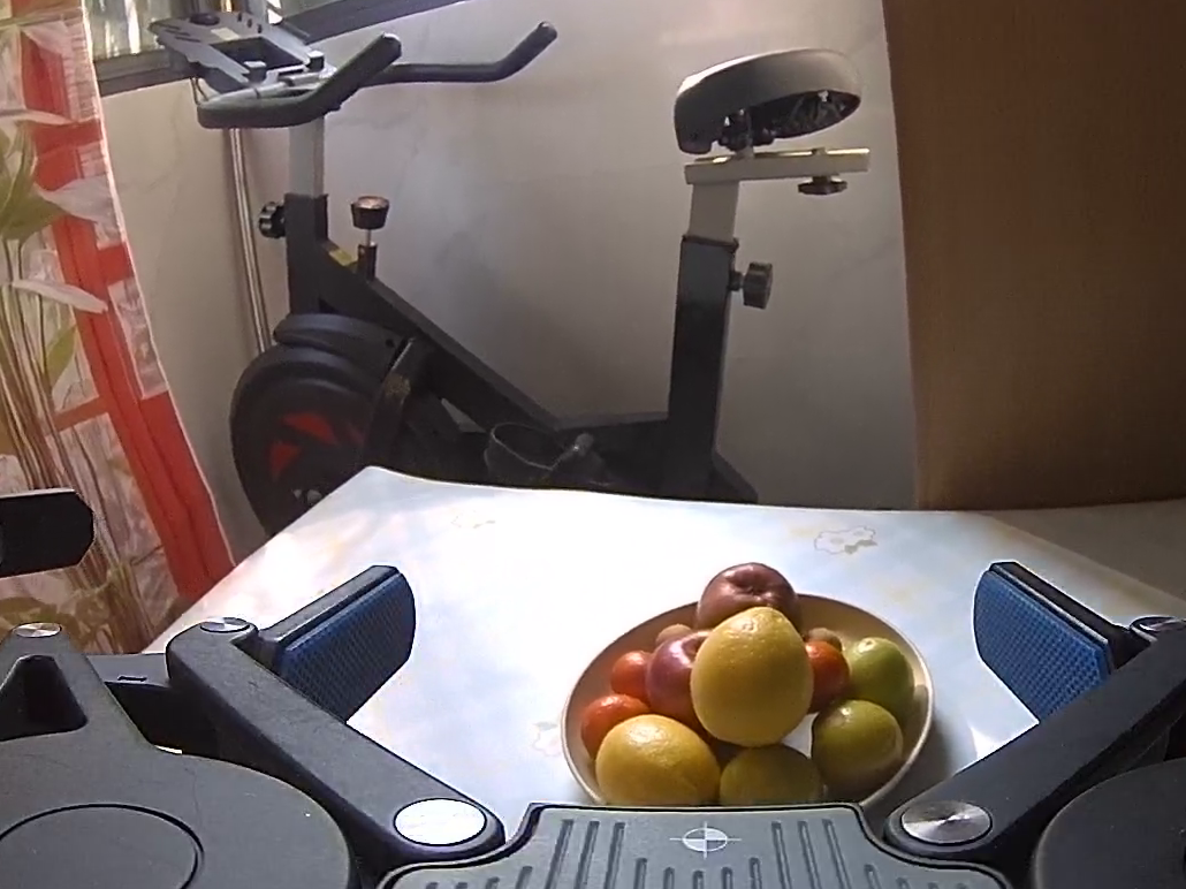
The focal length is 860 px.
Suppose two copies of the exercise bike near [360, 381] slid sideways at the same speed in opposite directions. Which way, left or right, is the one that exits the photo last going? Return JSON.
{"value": "right"}
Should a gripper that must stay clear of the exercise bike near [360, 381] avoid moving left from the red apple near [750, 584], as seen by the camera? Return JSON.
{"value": "yes"}
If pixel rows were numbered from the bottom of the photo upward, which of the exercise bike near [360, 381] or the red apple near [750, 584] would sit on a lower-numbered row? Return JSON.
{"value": "the red apple"}
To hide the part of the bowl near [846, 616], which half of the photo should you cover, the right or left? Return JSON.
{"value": "right"}
